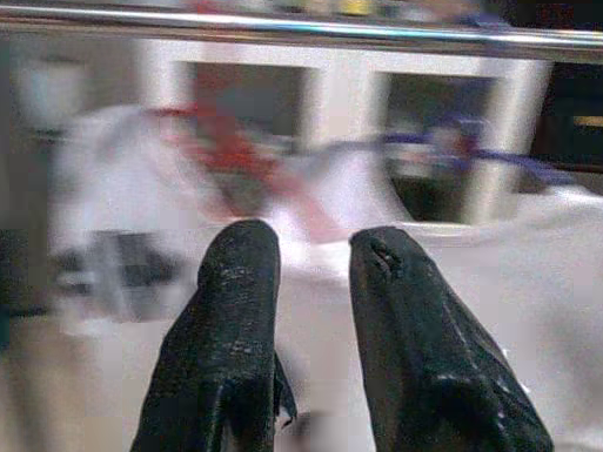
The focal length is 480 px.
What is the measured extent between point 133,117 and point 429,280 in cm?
37.2

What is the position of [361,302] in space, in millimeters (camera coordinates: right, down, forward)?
(11, 14, 90)

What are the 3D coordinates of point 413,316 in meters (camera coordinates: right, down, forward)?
(0.016, 0.013, 0.071)

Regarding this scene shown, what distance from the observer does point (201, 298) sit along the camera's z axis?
0.070 m

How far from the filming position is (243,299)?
0.069m

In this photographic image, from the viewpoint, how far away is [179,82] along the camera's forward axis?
829 millimetres

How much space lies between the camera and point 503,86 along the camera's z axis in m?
0.873

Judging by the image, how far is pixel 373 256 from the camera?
0.278 ft

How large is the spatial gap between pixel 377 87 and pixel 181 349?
2.911 feet

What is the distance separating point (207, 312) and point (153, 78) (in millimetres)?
832

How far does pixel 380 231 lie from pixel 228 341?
0.135 ft

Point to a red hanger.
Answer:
[248,152]

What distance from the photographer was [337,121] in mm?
882

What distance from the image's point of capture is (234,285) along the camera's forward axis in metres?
0.071

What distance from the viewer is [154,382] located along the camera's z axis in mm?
63
